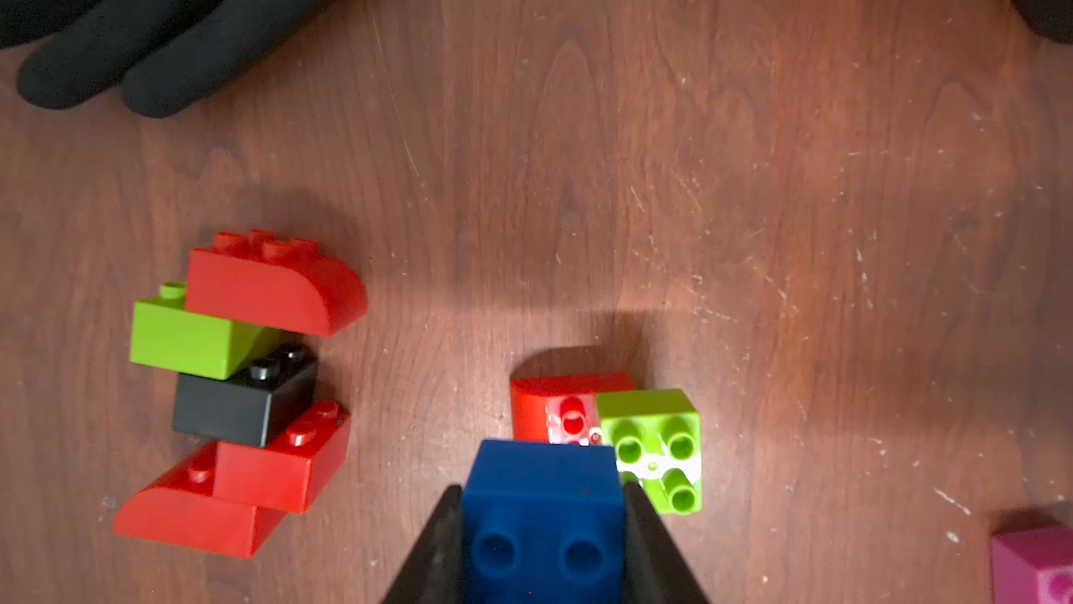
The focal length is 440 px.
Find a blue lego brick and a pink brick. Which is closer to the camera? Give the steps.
Blue lego brick: pixel (543, 496), depth: about 7.8 cm
Pink brick: pixel (1060, 586), depth: about 17.5 cm
Depths: 7.8 < 17.5
Closer to the camera: blue lego brick
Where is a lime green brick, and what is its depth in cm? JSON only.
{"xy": [183, 341], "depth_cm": 14.5}
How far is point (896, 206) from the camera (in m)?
0.176
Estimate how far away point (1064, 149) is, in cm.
17.5
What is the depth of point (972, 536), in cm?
19.0
